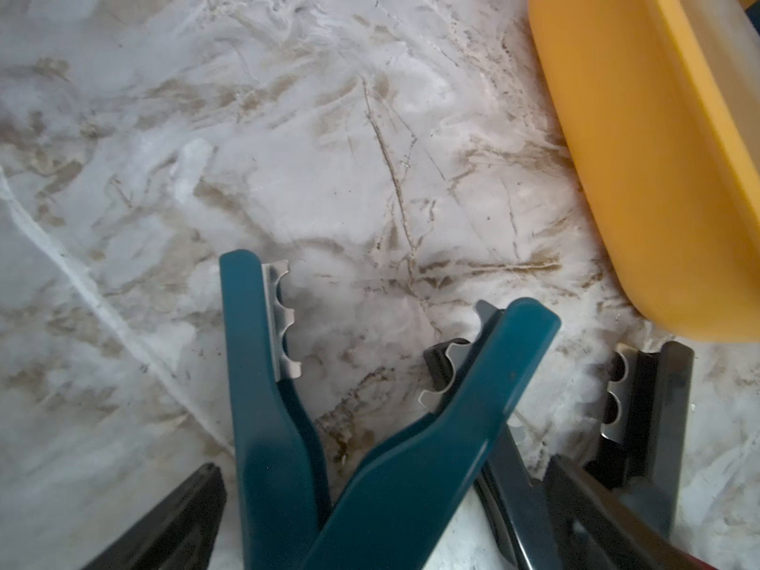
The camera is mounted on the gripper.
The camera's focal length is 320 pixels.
**Suppose someone pokes the shallow mustard-yellow plastic storage tray @ <729, 270> so it slides right in the picture; does it go toward the centre or away from the centre of the frame?**
Away from the centre

**If this image were displayed normally, would the part of the shallow mustard-yellow plastic storage tray @ <729, 270> show up on the right or left half?**
Right

